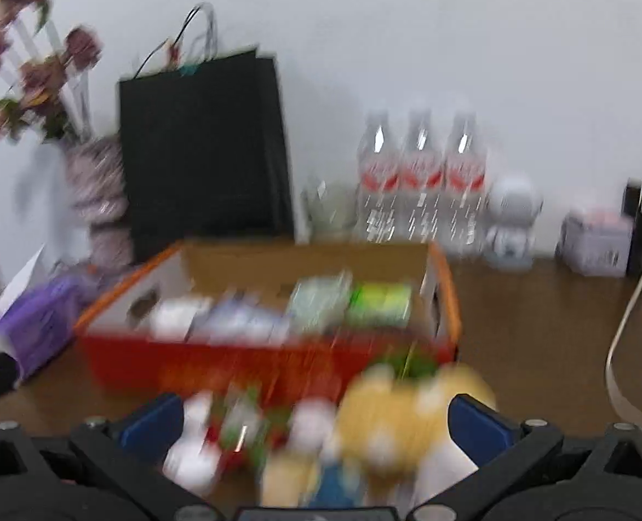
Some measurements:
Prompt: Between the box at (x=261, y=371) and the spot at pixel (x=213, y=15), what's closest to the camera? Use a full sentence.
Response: From the camera's viewpoint, the closer of the box at (x=261, y=371) and the spot at pixel (x=213, y=15) is the box at (x=261, y=371).

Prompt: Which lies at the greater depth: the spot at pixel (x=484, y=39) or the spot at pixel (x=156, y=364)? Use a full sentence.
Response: Seen from the camera, of the spot at pixel (x=484, y=39) and the spot at pixel (x=156, y=364) the further one is the spot at pixel (x=484, y=39).

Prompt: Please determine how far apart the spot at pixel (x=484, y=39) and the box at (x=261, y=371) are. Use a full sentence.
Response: A straight line from the spot at pixel (x=484, y=39) to the box at (x=261, y=371) would be 56.4 centimeters long.

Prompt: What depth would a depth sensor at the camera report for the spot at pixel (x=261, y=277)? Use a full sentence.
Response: Seen from the camera, the spot at pixel (x=261, y=277) lies at a depth of 52.2 centimeters.

